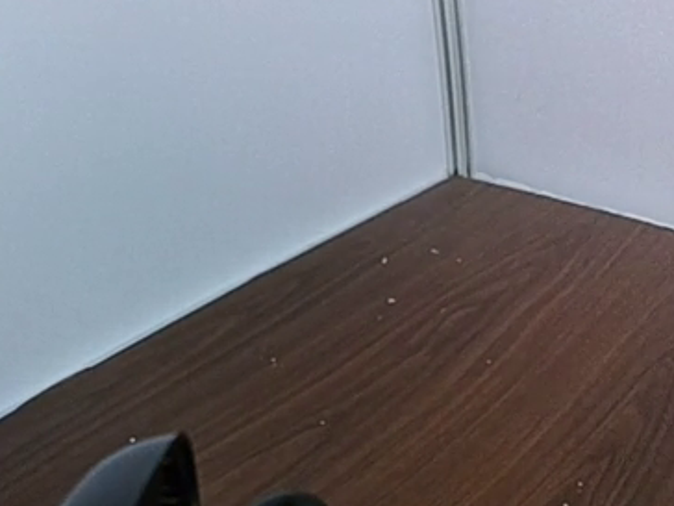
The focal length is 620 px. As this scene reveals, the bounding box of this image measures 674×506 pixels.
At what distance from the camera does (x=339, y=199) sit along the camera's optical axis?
79.2 centimetres

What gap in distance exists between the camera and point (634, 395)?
44.0 cm

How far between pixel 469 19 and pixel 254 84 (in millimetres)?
368

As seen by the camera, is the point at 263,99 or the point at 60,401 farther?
the point at 263,99

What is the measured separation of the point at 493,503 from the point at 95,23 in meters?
0.522

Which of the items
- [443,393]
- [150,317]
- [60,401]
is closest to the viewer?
[443,393]

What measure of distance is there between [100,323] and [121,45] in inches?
10.87

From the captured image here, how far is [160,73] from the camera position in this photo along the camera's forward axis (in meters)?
0.586

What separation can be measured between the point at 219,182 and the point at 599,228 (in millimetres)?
442

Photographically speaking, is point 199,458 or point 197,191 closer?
point 199,458

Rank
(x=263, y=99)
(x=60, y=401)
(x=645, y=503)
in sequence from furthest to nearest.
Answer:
(x=263, y=99)
(x=60, y=401)
(x=645, y=503)

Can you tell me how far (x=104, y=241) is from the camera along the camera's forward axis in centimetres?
58.0

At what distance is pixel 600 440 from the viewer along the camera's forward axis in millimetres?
402

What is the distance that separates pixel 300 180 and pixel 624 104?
0.424 metres

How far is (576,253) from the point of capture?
657mm

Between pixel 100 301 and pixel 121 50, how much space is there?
248mm

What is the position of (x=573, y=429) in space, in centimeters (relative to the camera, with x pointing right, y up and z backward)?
(17.4, -12.3, -41.8)

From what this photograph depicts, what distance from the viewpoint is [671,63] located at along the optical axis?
2.177 ft

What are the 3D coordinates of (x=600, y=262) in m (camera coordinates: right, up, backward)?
(0.283, -0.004, -0.630)

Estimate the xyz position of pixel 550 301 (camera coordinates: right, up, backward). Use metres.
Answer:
(0.206, -0.042, -0.576)

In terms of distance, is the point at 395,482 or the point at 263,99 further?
the point at 263,99

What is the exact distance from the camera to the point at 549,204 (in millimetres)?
779

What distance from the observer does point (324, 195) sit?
77.2 cm
